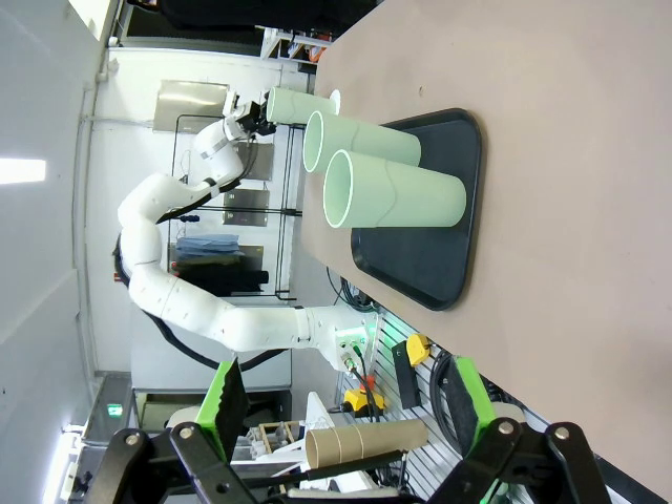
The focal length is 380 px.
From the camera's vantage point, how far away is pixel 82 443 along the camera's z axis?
2.967 meters

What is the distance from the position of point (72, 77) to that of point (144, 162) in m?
1.311

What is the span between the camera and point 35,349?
8.017ft

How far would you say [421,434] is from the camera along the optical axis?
740 millimetres

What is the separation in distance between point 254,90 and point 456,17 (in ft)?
13.353

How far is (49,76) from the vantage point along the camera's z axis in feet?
7.208

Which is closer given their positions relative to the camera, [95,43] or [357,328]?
[357,328]

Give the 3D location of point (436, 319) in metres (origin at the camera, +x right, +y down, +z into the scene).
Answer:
(0.132, 0.075, 0.502)

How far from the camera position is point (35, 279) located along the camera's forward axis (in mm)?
2509

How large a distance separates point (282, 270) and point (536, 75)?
425.3 centimetres

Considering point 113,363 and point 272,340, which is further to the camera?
point 113,363

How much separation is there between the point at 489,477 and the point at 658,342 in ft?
0.815

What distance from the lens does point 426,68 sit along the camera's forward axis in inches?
20.43

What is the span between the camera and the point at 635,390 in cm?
22.8

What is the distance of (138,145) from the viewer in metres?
3.697

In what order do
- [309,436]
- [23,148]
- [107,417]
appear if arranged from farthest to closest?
1. [107,417]
2. [23,148]
3. [309,436]

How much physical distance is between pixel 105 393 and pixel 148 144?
3.096m

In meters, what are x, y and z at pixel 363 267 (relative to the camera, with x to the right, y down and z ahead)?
(0.046, 0.005, 0.694)

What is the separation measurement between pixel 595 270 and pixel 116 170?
175.52 inches

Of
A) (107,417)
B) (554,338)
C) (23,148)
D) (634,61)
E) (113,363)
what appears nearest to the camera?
(634,61)

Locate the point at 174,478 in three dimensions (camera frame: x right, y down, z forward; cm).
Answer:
(-4.8, 6.3, 9.3)

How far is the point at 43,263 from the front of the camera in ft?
8.800

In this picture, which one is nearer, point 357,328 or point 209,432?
point 209,432
